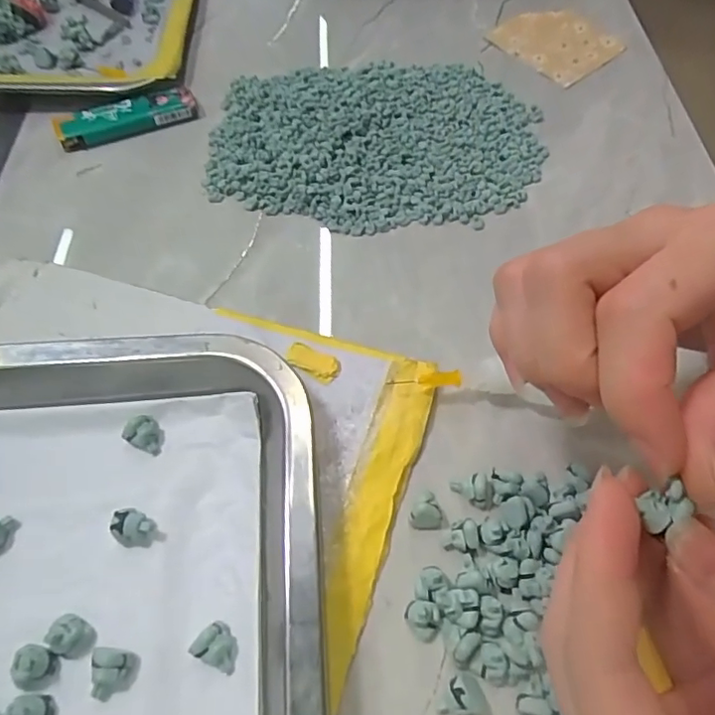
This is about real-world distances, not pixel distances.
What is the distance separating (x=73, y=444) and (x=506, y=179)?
25.5 cm

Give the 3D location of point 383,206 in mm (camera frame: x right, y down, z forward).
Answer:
(14, -80, 305)

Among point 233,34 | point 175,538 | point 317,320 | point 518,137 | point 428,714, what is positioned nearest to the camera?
point 428,714

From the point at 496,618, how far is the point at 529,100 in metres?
0.302

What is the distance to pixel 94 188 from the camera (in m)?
0.319

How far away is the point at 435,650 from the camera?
0.199m

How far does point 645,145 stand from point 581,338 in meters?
0.261

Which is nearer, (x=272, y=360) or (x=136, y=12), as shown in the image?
(x=272, y=360)

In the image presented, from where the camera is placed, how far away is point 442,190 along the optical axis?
12.31 inches

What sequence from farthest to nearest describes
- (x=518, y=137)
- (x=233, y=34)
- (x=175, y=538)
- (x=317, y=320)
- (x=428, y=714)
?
1. (x=233, y=34)
2. (x=518, y=137)
3. (x=317, y=320)
4. (x=175, y=538)
5. (x=428, y=714)

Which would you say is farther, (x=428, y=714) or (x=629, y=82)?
(x=629, y=82)

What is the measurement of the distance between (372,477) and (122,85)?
28.0 centimetres

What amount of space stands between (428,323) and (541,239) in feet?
0.268

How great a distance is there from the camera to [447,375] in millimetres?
239

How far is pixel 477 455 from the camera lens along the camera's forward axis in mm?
237

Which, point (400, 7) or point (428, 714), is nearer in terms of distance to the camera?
point (428, 714)

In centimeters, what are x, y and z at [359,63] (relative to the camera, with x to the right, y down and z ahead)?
(0.2, -19.2, 37.6)

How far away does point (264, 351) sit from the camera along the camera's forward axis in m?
0.233

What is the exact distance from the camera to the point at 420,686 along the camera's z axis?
193 mm

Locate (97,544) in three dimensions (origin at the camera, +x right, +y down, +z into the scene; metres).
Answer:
(-0.095, 0.068, 0.209)

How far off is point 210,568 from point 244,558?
0.013 m

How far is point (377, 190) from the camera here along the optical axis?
31.0 centimetres

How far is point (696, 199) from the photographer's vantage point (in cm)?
31.4
